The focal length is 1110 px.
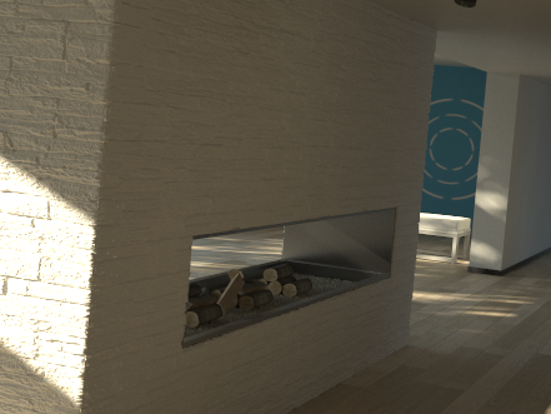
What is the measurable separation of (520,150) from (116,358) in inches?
314

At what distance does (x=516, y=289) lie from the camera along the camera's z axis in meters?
9.82

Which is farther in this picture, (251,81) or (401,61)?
(401,61)

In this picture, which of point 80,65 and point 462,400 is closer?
point 80,65

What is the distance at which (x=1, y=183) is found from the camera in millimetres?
3525

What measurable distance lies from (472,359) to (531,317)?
192cm

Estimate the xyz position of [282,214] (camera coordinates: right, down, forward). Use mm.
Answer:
(34, 31, 4781)

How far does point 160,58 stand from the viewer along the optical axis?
362cm

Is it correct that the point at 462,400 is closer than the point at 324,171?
No

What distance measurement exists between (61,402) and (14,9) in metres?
1.22

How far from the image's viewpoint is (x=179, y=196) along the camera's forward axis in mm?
3867

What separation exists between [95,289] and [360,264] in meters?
3.21

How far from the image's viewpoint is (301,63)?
15.6 ft

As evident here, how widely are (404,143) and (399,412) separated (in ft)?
5.64

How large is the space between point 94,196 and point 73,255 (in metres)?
0.19

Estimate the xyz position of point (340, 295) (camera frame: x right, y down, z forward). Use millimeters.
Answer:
(330, 447, 5614)

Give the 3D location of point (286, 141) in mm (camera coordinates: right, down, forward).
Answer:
(49, -276, 4691)

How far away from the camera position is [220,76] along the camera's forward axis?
4.05 m

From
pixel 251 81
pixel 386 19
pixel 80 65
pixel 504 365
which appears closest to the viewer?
pixel 80 65

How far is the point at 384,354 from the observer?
21.1 feet

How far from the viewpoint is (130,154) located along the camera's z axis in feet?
11.6

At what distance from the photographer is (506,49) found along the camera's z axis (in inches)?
303

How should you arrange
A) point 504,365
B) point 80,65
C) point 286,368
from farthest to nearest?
point 504,365 > point 286,368 > point 80,65
